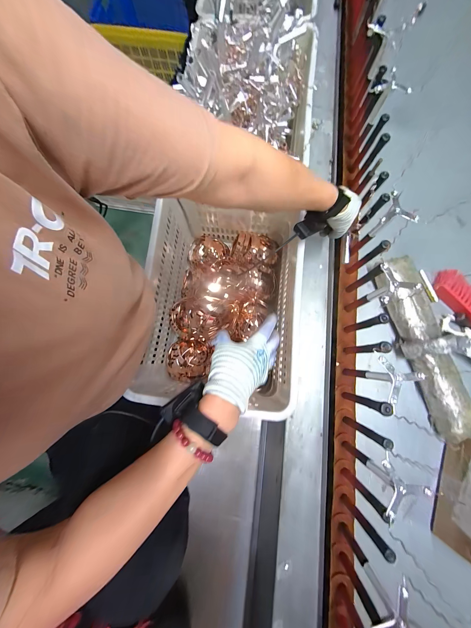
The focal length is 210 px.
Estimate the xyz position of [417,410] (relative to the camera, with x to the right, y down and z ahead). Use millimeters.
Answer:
(440, 231, 520)

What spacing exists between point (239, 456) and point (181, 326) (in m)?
0.436

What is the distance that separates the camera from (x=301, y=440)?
1.607 ft

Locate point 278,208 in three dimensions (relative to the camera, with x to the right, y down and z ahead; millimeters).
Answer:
(66, -162, 325)

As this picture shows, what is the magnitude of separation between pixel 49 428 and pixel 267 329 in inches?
11.57

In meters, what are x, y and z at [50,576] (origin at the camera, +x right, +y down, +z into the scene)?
(-0.159, 0.226, 0.184)

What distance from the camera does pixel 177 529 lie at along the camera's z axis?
297 mm

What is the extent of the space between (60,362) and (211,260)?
0.566 metres

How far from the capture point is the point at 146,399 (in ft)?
1.347

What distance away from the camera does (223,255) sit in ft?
2.288

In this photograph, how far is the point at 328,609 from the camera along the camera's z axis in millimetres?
419

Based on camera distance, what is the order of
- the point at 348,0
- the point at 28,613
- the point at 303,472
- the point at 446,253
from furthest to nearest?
the point at 348,0
the point at 446,253
the point at 303,472
the point at 28,613

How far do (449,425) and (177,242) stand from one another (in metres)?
0.779

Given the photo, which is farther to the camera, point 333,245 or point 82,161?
point 333,245

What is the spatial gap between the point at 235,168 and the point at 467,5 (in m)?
1.516

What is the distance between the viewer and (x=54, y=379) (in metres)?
0.186

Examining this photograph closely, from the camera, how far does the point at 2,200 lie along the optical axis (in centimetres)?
12.3

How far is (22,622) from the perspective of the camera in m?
0.170

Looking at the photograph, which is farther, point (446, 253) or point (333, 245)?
point (446, 253)

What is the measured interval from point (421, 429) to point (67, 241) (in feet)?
2.440

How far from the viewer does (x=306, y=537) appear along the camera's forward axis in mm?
446

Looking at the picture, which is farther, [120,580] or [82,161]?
[120,580]

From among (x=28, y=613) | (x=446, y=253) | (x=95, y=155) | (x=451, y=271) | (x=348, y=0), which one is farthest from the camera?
(x=348, y=0)
